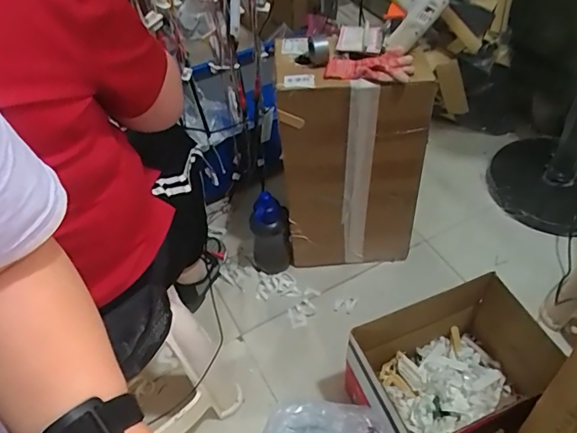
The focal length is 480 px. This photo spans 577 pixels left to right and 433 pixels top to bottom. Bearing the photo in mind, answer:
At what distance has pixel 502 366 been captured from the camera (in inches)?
42.54

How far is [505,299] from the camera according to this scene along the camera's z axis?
3.310ft

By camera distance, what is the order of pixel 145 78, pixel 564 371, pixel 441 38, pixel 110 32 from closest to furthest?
pixel 110 32 → pixel 145 78 → pixel 564 371 → pixel 441 38

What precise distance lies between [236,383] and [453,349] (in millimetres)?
517

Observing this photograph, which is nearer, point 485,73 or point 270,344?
point 270,344

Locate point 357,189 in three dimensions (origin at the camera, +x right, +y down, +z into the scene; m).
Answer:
(0.170, -0.067, 1.168)

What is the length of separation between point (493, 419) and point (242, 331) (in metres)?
0.63

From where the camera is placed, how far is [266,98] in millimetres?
1328

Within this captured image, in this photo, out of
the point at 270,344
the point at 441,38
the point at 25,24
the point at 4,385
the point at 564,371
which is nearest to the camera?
the point at 4,385

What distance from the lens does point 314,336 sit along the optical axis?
1.22 m

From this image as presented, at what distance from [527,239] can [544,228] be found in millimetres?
64

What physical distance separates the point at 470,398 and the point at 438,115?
1259mm

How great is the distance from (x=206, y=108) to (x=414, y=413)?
0.95m

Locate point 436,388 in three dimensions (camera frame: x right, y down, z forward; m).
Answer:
(0.325, 0.378, 1.040)

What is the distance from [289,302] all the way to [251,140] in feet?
1.57

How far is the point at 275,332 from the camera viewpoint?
1.24 metres

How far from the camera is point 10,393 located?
29.6 cm

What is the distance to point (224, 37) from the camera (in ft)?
3.87

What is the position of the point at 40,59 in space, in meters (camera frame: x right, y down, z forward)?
(-0.234, -0.148, 0.469)

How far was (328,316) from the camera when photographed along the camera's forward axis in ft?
4.07

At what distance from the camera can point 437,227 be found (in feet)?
4.97

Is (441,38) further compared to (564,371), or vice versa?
(441,38)

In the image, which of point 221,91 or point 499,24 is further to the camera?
point 499,24
